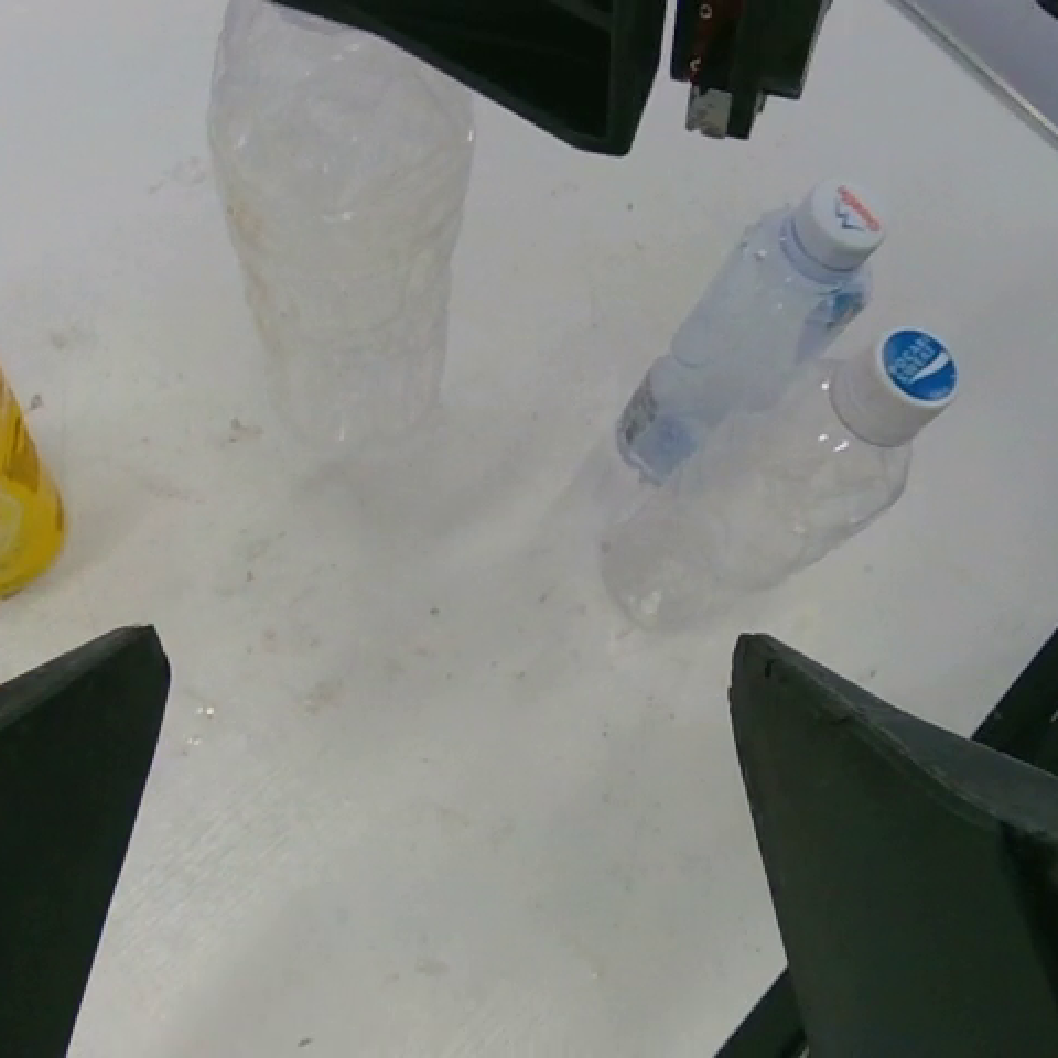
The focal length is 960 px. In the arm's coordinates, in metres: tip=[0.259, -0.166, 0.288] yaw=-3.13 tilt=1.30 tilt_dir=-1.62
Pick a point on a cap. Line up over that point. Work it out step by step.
Cap: at (893, 384)
Going straight down, the gripper lands at: (328, 840)
Gap right in the image ≈ 0.144 m
Gap up in the image ≈ 0.111 m
Image right, in the arm's axes = (cos(yaw), sin(yaw)) = (cos(-3.13), sin(-3.13)) = (-1.000, -0.012)
Image up, in the arm's axes = (-sin(yaw), cos(yaw)) = (0.012, -1.000)
Move = gap right × image right + gap up × image up = 0.144 × (-1.000, -0.012) + 0.111 × (0.012, -1.000) = (-0.143, -0.113) m
Target = tip + move = (0.259, -0.166) + (-0.143, -0.113) = (0.116, -0.279) m
Distance to move = √((-0.143)² + (-0.113)²) = 0.182 m
Lined up already (within 0.02 m)? 0.182 ≥ 0.02, so no
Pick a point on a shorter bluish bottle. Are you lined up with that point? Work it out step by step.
Shorter bluish bottle: at (790, 287)
Going straight down, the gripper lands at: (328, 840)
Gap right in the image ≈ 0.151 m
Gap up in the image ≈ 0.189 m
Image right, in the arm's axes = (cos(yaw), sin(yaw)) = (cos(-3.13), sin(-3.13)) = (-1.000, -0.012)
Image up, in the arm's axes = (-sin(yaw), cos(yaw)) = (0.012, -1.000)
Move = gap right × image right + gap up × image up = 0.151 × (-1.000, -0.012) + 0.189 × (0.012, -1.000) = (-0.149, -0.191) m
Target = tip + move = (0.259, -0.166) + (-0.149, -0.191) = (0.110, -0.357) m
Distance to move = √((-0.149)² + (-0.191)²) = 0.242 m
Lined up (within 0.02 m)? 0.242 ≥ 0.02, so no
